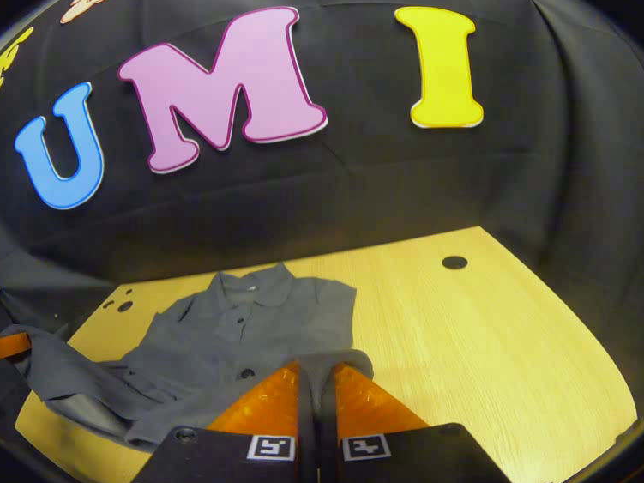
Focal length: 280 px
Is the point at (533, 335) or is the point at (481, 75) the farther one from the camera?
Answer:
point at (481, 75)
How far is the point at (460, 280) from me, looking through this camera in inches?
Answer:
17.8
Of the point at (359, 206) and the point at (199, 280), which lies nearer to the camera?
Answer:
point at (359, 206)
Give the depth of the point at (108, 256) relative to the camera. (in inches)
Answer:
22.4
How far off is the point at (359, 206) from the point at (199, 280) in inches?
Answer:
17.6
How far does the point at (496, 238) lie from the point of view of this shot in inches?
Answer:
24.4
